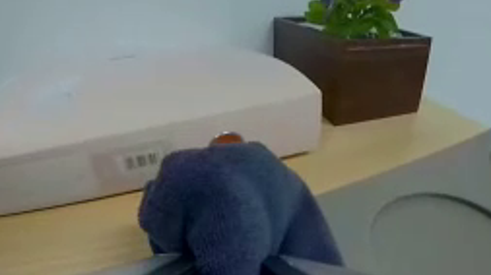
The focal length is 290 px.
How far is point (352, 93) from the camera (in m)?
0.306
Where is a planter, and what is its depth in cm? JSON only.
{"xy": [371, 76], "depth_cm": 30.2}
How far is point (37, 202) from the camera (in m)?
0.195
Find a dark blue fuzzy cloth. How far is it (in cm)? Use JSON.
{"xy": [229, 208], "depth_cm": 9.8}
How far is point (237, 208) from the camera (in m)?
0.098
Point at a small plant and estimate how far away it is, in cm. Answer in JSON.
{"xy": [360, 4], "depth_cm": 30.2}
